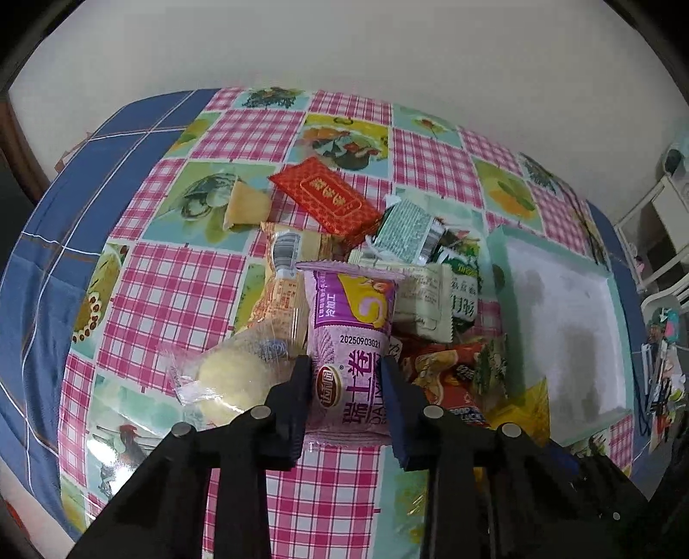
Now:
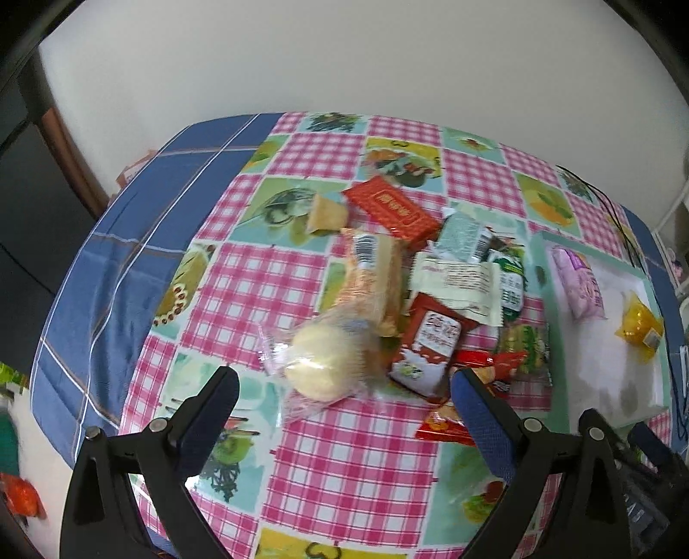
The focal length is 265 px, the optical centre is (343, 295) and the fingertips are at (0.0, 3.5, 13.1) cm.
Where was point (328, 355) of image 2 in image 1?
[238, 392]
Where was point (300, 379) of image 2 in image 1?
[213, 414]
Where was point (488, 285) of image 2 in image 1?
[436, 292]
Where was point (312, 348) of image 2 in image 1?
[220, 383]
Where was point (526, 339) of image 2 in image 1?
[480, 355]
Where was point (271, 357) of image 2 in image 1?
[183, 383]
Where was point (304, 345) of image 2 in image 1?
[211, 379]
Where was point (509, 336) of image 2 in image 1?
[460, 352]
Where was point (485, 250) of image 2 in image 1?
[434, 248]
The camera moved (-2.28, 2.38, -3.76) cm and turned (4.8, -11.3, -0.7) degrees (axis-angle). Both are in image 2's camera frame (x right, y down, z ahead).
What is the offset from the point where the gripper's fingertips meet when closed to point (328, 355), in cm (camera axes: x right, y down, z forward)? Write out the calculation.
Same point in image 1: (238, 392)
Lens distortion: too large to triangulate
Depth by eye ≈ 17.1 cm
Right of the camera = (x - centre x) · depth / focal length = (328 - 343) · 17.1 / 265 = -1.0 cm
Down from the camera = (y - centre y) · depth / focal length = (355 - 295) · 17.1 / 265 = 3.9 cm
Offset = (right, down, depth) - fingertips = (-1.0, 3.9, 17.1) - (0.0, 3.5, 13.1) = (-1.0, 0.4, 4.0) cm
Would closing now pinch that exact spot? no
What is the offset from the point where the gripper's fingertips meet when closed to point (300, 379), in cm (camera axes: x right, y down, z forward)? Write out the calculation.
Same point in image 1: (213, 414)
Lens distortion: too large to triangulate
Depth by eye ≈ 17.4 cm
Right of the camera ≈ -3.0 cm
Down from the camera ≈ 5.7 cm
Offset = (right, down, depth) - fingertips = (-3.0, 5.7, 17.4) - (0.0, 3.5, 13.1) = (-3.0, 2.2, 4.3) cm
Would closing now pinch that exact spot? no
